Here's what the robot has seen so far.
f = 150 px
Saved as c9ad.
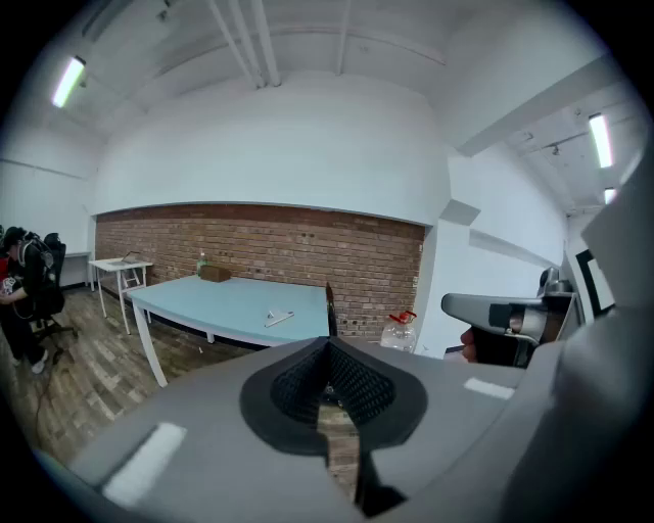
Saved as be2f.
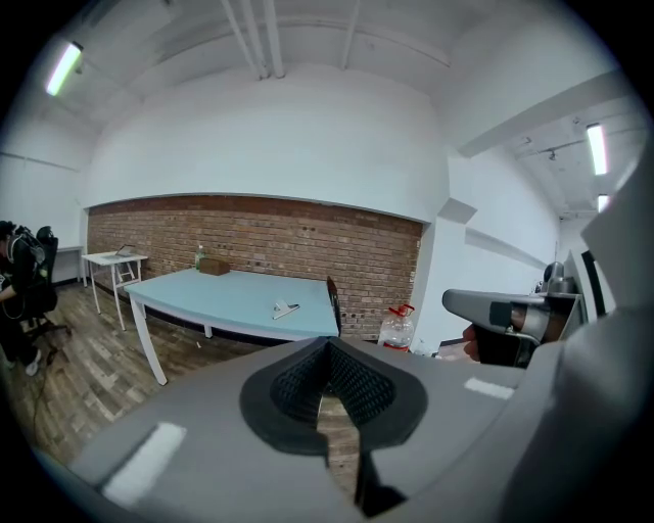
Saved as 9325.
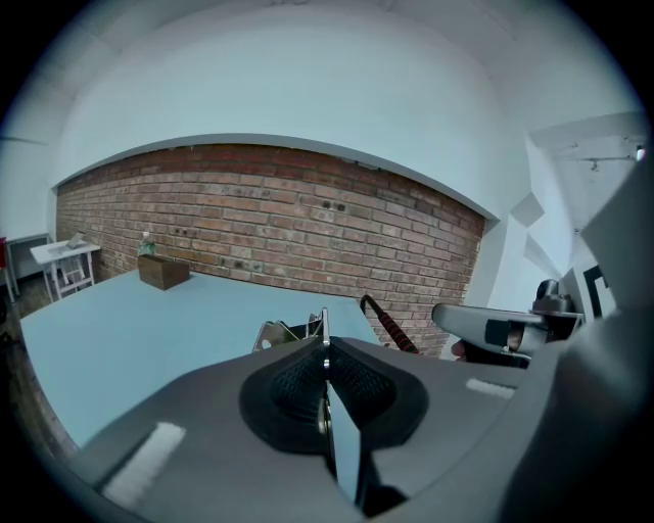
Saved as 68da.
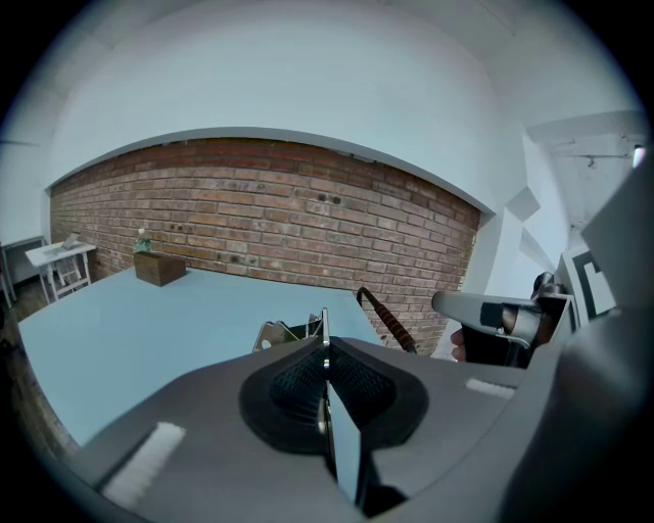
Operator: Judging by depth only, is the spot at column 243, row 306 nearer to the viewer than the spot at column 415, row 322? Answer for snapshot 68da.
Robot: yes
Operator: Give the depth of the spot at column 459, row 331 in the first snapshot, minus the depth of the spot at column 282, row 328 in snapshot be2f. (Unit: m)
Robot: 0.71 m
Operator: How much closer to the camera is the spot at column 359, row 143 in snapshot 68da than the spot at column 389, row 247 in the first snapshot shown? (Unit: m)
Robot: 0.82 m
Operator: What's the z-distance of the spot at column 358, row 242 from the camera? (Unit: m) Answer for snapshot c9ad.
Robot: ~1.32 m
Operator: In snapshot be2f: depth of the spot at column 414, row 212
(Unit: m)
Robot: ~1.22 m
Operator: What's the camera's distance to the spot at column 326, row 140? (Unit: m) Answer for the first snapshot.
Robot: ~1.10 m
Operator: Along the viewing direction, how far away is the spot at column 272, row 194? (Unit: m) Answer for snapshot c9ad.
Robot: ~1.13 m
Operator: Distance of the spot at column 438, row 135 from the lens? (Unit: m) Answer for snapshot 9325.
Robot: ~0.53 m
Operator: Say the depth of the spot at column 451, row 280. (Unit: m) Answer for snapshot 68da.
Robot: ~0.90 m
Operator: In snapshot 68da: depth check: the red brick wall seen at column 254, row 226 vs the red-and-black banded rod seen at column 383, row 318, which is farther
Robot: the red brick wall
